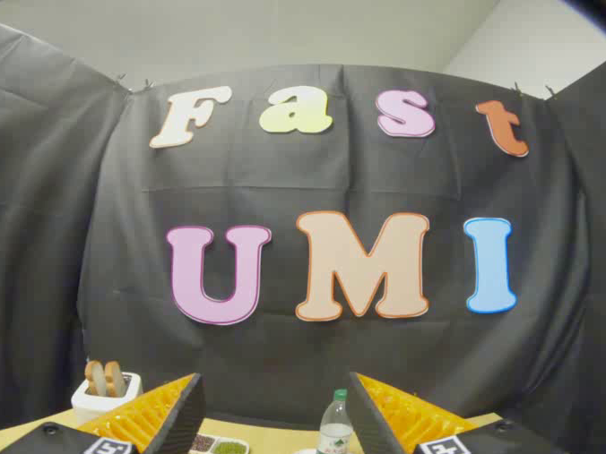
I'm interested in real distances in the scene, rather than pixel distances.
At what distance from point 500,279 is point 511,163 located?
429 mm

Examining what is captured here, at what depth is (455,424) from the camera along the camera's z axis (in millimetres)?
73

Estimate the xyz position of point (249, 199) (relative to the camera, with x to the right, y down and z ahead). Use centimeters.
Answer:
(-14.4, -8.9, 79.3)

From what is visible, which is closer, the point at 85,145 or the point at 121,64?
the point at 85,145

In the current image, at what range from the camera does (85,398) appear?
1.061 feet

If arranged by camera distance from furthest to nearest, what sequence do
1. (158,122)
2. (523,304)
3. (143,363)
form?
(158,122) > (143,363) > (523,304)

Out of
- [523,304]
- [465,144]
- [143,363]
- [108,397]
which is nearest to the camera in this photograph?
[108,397]

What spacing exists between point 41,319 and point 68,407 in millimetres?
377

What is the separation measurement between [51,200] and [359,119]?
3.313 ft

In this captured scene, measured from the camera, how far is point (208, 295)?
733 mm

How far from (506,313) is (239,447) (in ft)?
2.525

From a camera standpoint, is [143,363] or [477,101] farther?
[477,101]

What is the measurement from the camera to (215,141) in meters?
0.857

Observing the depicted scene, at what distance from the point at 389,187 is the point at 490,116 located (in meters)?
0.542

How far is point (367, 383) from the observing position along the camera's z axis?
122 mm

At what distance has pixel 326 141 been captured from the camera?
2.713 feet

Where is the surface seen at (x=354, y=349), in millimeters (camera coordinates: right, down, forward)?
(135, 350, 672)

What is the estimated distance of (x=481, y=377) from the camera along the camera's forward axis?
0.586m

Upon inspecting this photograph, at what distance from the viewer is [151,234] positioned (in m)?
0.784

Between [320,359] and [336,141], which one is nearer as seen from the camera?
[320,359]

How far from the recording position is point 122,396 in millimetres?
401

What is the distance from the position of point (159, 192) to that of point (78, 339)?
0.634m

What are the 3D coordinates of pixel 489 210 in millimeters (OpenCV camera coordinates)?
(532, -71, 717)
